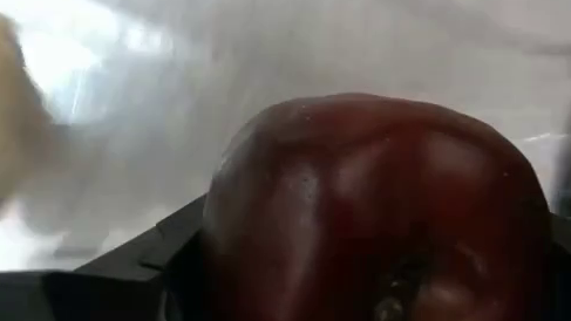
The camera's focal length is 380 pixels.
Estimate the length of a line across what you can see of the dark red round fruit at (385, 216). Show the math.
True size ≈ 6.5 cm
Endpoints: (204, 216), (549, 216)
Apparent size = 549 - 204 = 345 px
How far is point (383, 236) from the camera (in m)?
0.061
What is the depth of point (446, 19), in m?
0.197
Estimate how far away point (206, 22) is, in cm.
15.0
